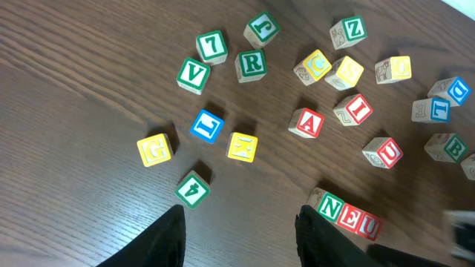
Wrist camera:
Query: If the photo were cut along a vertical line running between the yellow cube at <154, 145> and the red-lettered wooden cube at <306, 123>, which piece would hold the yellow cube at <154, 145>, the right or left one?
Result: Left.
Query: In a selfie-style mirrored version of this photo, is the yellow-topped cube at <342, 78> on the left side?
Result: Yes.
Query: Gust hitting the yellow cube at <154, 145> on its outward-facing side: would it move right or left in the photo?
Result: Right.
